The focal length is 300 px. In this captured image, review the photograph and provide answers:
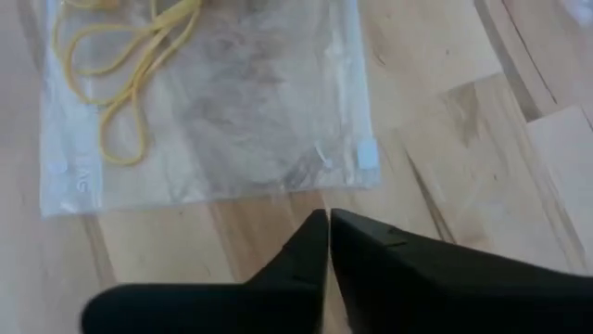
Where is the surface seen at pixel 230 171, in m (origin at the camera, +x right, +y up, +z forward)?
(-0.033, -0.001, 0.146)

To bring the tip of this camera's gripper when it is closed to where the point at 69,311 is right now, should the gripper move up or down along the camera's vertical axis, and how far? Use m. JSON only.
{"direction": "down", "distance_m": 0.045}

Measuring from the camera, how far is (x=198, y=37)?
15.2 cm

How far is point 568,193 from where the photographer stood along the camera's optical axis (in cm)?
15.7

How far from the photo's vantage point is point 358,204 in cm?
14.9

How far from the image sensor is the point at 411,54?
0.16 m

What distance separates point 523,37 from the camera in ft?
0.55

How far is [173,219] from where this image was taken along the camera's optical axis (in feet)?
0.46

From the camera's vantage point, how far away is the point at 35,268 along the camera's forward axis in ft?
0.44

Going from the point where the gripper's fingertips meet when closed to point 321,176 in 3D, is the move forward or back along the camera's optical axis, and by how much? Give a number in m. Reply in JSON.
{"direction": "forward", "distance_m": 0.040}

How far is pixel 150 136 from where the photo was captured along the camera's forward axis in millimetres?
145

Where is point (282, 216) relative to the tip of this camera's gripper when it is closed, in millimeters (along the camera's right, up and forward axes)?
(-18, -5, 36)

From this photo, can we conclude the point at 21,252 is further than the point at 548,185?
No

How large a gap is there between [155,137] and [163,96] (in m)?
0.02

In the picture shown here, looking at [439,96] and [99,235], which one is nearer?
[99,235]

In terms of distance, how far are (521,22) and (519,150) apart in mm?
74

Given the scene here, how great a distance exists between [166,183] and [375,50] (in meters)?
0.13

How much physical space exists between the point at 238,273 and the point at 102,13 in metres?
0.15

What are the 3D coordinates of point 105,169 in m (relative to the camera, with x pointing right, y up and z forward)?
(-0.092, 0.000, 0.142)

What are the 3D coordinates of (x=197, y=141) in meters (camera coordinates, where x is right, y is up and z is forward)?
(-0.049, 0.013, 0.146)

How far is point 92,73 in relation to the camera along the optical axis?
14.6 centimetres

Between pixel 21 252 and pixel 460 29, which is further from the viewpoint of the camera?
pixel 460 29

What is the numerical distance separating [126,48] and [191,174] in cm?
7.2

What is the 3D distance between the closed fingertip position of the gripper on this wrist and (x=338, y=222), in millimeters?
17

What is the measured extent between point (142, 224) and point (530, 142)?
20.2 cm
